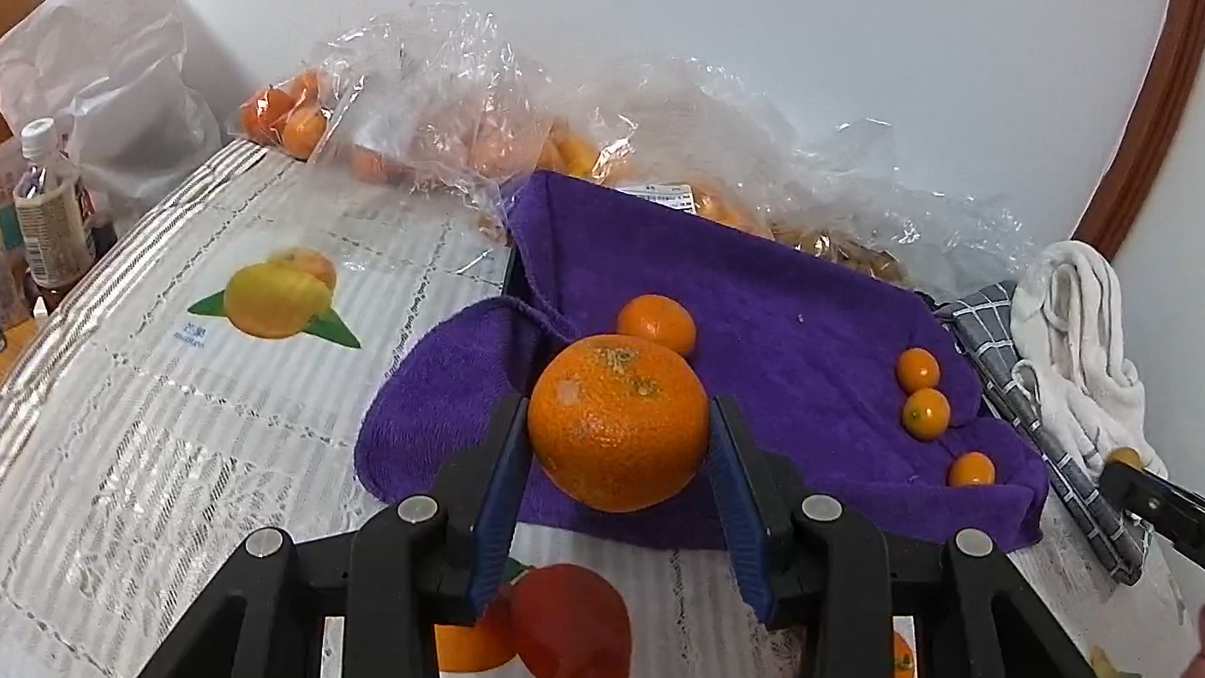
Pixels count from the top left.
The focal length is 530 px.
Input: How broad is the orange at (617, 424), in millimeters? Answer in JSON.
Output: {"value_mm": 37}
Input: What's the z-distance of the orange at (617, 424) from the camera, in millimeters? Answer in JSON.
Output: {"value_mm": 99}
